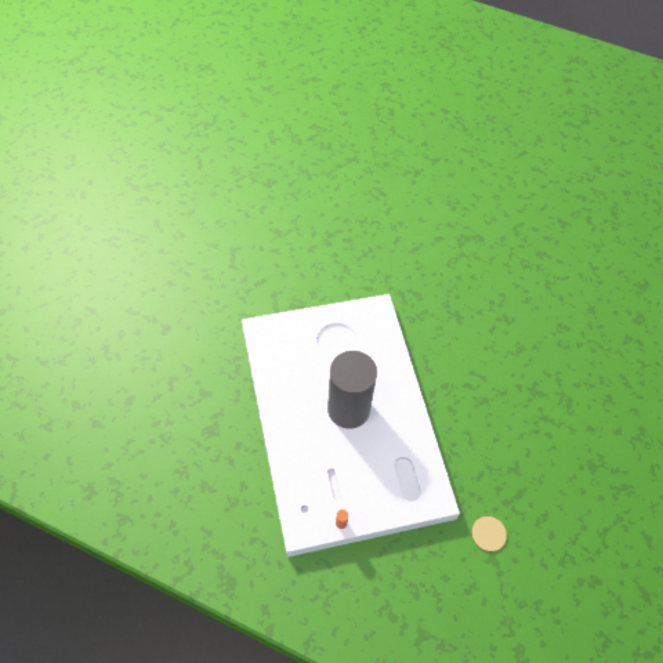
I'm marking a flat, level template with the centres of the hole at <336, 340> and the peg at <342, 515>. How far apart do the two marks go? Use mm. 140
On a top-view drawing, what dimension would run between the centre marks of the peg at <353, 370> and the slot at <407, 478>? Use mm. 65
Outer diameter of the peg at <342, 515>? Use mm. 8
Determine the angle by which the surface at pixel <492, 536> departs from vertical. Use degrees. 90
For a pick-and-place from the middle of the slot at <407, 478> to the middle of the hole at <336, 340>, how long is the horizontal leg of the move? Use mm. 119
